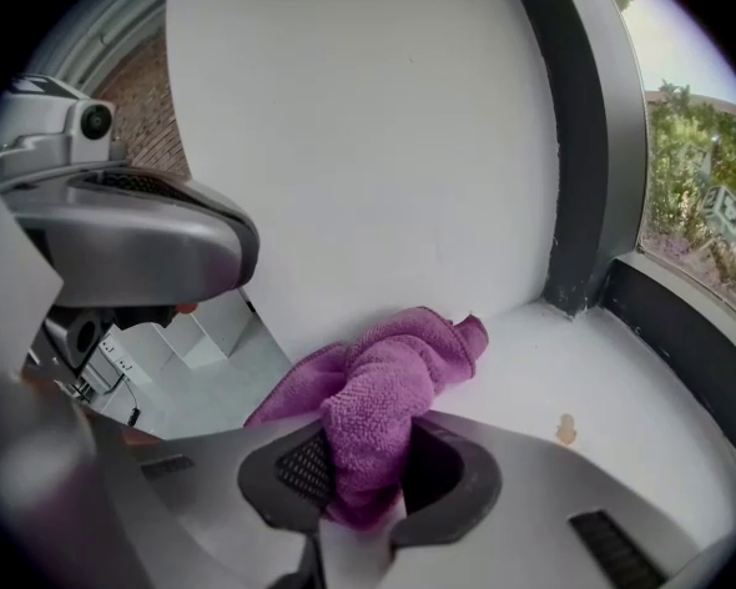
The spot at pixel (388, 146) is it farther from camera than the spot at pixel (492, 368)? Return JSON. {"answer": false}
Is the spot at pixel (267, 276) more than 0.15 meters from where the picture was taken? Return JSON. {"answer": false}
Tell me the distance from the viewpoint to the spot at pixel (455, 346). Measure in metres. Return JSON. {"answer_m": 0.117}
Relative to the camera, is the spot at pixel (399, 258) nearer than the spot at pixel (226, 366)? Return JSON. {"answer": true}
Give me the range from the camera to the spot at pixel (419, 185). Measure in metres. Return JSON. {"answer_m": 0.099}
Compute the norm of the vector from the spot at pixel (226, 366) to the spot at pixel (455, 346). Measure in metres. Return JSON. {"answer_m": 1.118}
